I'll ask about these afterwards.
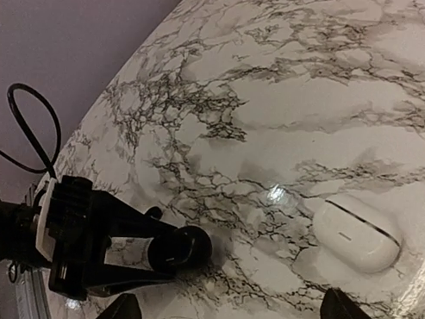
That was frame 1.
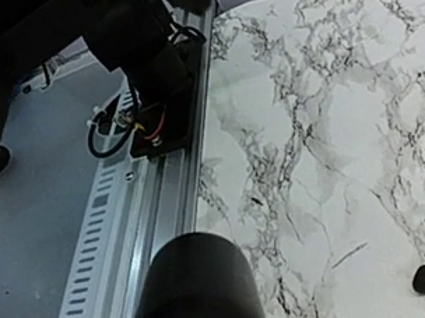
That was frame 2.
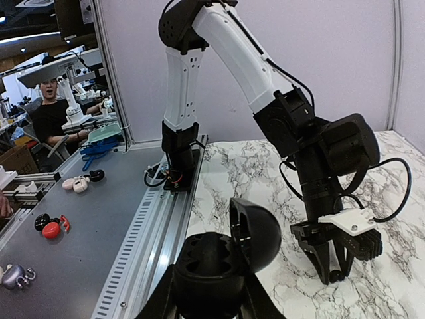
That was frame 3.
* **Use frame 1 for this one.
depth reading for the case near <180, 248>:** 23 cm
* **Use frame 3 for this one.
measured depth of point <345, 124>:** 24 cm
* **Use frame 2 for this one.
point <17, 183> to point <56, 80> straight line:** 23 cm
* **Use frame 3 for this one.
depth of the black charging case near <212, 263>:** 7 cm
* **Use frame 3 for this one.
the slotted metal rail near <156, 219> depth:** 47 cm
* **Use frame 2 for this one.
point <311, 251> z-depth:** 33 cm
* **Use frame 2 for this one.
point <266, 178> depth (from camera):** 40 cm
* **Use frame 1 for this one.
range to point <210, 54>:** 46 cm
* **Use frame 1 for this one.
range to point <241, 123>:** 33 cm
